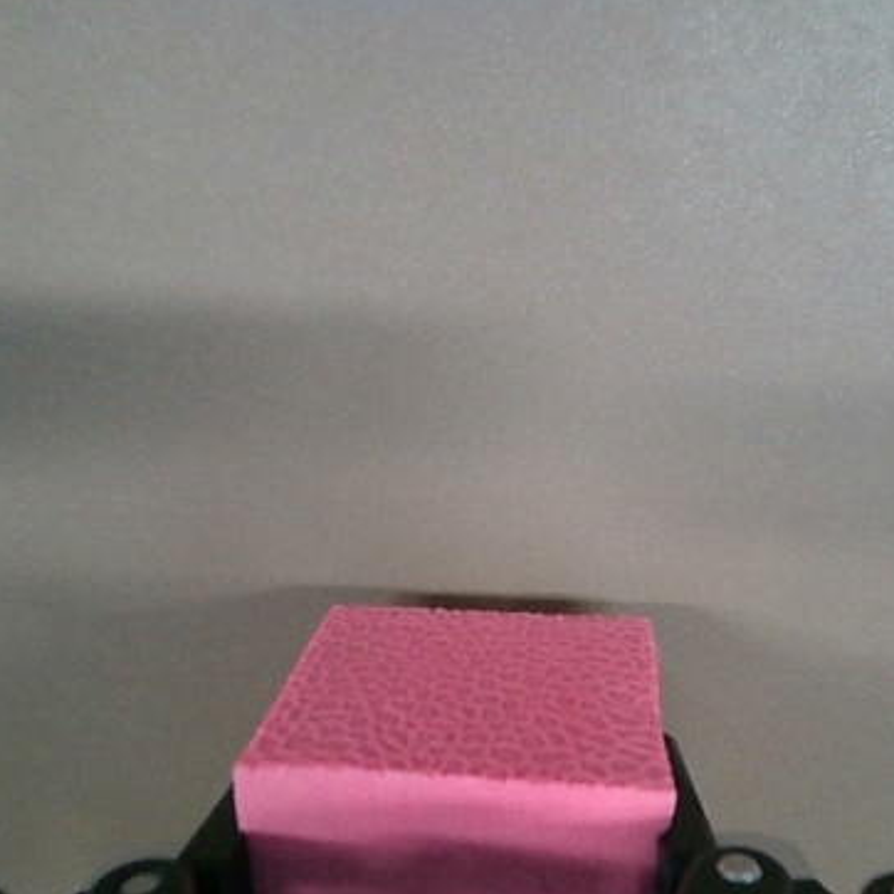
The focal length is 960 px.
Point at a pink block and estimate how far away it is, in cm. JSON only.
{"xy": [458, 789], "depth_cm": 12.0}
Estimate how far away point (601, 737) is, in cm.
13.4
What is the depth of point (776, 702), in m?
0.20
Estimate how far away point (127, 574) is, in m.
0.20
